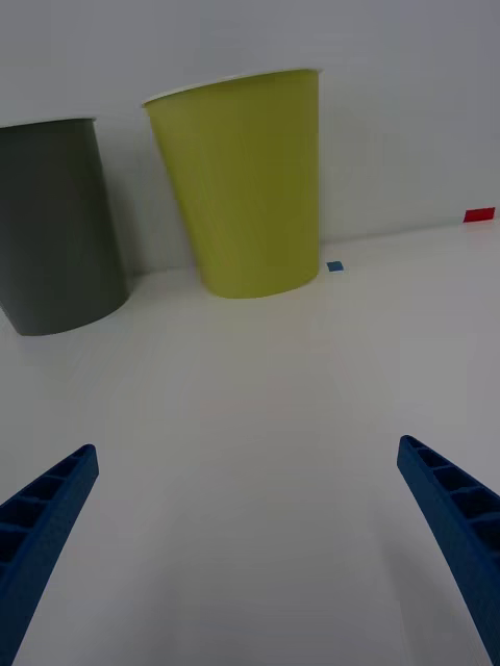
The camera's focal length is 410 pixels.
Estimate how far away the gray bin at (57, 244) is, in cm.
44.9
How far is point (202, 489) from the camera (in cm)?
24.4
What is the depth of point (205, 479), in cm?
25.1
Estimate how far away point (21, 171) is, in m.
0.412
